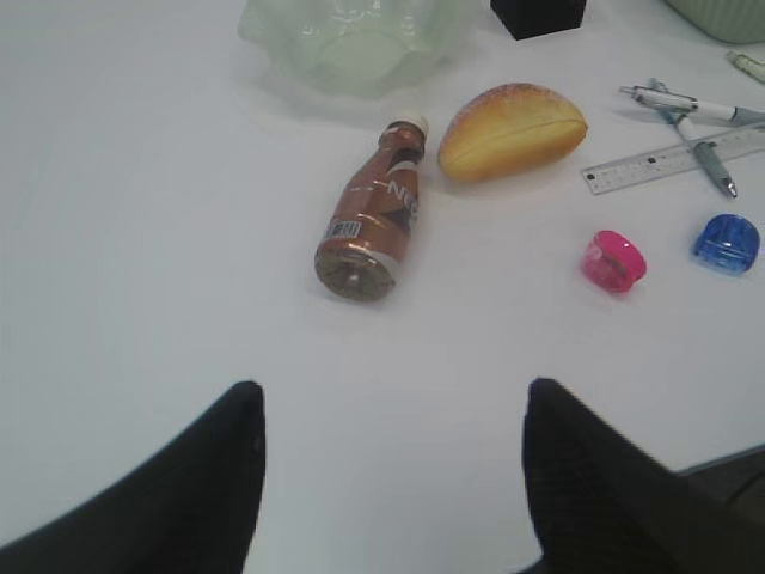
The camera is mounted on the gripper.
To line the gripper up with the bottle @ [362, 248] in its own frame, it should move 0.018 m left and 0.049 m down.
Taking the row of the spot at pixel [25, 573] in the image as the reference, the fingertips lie above it.
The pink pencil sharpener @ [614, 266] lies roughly 0.312 m from the fingertips.
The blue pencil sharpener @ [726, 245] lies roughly 0.376 m from the fingertips.
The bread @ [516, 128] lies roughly 0.359 m from the fingertips.
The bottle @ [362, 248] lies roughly 0.255 m from the fingertips.
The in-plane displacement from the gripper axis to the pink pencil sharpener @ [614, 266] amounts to 0.149 m right and 0.067 m down.
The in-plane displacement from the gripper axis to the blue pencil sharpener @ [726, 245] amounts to 0.233 m right and 0.061 m down.
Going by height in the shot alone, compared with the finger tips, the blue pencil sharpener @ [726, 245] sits higher.
